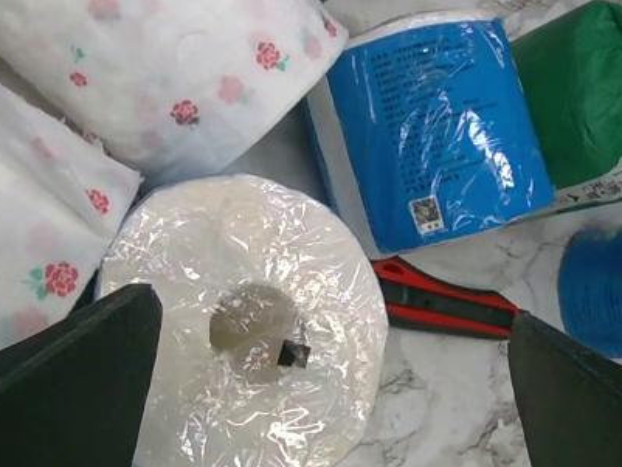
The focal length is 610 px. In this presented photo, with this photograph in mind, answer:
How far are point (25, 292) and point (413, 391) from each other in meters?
0.26

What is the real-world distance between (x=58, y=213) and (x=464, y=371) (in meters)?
0.30

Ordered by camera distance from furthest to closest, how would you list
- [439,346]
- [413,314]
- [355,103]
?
[439,346]
[413,314]
[355,103]

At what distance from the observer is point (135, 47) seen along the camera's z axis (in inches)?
8.42

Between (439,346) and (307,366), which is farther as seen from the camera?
(439,346)

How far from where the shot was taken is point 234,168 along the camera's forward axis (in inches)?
12.68

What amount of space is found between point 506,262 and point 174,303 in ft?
0.99

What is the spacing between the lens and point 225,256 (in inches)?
7.92

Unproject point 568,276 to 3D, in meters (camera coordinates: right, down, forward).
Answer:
(0.198, 0.033, 0.452)

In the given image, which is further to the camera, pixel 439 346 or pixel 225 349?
pixel 439 346

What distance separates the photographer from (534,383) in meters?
0.12

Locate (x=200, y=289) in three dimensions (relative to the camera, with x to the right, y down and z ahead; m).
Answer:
(-0.035, 0.018, 0.195)

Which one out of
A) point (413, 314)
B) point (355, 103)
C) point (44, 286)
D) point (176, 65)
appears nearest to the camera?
point (44, 286)

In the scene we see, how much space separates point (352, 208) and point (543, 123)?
12.1cm

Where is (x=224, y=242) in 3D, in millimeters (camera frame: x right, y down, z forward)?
(-28, 3, 202)

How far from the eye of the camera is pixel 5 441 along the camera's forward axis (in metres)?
0.09

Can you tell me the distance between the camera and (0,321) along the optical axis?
6.36 inches

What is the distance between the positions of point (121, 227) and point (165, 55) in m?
0.07

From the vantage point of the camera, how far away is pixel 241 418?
0.20 metres

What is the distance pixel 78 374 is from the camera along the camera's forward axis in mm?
110

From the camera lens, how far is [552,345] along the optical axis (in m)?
0.11
